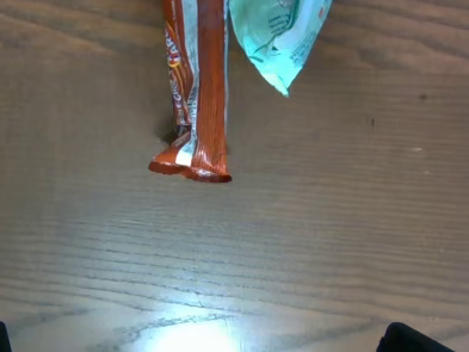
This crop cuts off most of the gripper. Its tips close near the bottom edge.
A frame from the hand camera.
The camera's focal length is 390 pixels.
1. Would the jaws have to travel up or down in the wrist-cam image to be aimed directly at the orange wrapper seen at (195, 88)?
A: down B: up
B
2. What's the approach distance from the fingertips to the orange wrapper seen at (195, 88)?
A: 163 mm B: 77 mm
A
